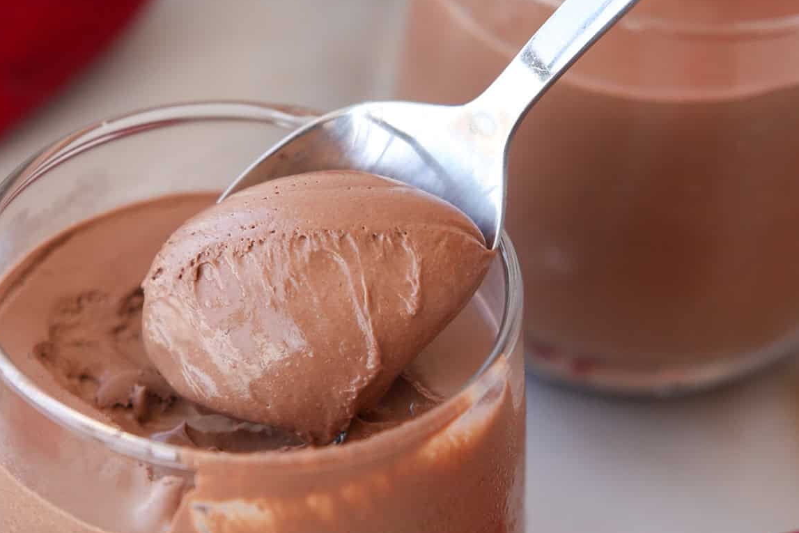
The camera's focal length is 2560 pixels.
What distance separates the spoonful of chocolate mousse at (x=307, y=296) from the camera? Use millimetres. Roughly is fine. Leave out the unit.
293

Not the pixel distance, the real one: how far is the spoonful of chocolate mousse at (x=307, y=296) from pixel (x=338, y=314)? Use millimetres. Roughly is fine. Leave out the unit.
4

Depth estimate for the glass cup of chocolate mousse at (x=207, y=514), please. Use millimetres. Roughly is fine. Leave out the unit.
276

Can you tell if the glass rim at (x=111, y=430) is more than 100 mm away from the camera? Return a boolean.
true

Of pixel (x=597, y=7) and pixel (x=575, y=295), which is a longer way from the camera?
pixel (x=575, y=295)

